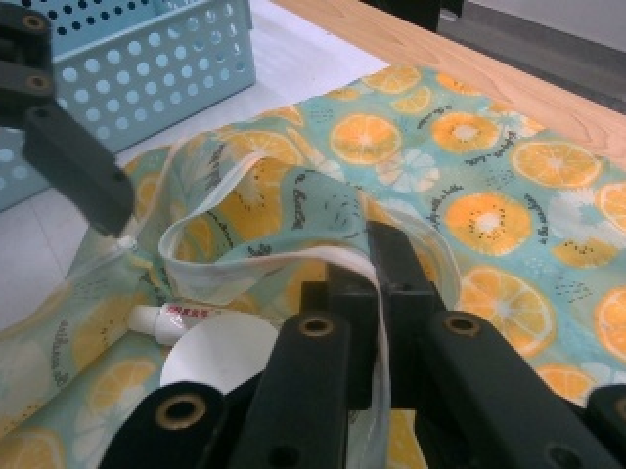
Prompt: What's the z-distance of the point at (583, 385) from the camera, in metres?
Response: 0.187 metres

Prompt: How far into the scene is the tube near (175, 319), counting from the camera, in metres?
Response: 0.211 metres

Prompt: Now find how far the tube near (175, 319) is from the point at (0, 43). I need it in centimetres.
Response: 13.1 centimetres

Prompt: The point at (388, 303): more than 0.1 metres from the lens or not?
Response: no

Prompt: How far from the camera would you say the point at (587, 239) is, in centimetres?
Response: 23.0 centimetres

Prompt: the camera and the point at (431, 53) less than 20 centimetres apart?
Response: no

